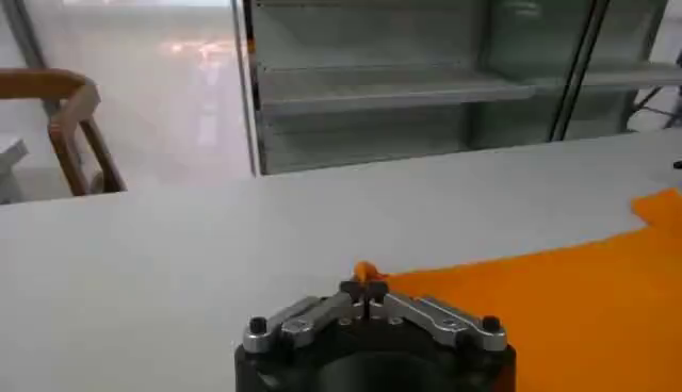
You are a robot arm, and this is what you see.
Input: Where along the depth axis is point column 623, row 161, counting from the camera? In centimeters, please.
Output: About 48.1 centimeters.
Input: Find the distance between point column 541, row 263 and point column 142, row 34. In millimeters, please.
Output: About 1488 millimeters.
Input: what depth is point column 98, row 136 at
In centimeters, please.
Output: About 104.3 centimeters.
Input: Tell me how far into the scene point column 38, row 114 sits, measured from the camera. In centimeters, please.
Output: About 129.5 centimeters.
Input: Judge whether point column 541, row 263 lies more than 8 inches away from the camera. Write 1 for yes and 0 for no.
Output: 1
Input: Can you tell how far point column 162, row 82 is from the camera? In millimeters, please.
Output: About 1366 millimeters.
